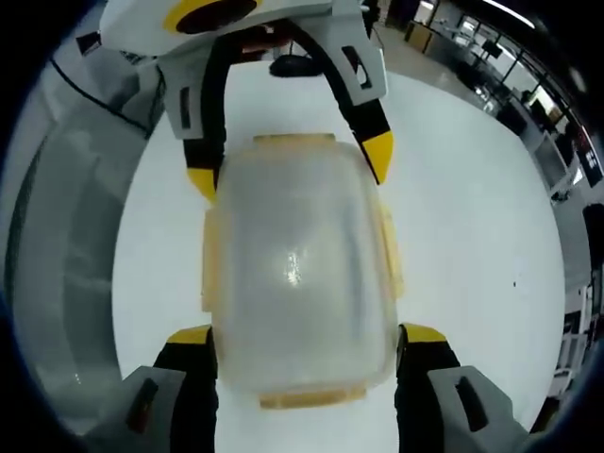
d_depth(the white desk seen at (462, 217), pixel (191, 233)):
30 millimetres
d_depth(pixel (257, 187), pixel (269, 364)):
38 millimetres
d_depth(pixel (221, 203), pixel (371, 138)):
29 millimetres
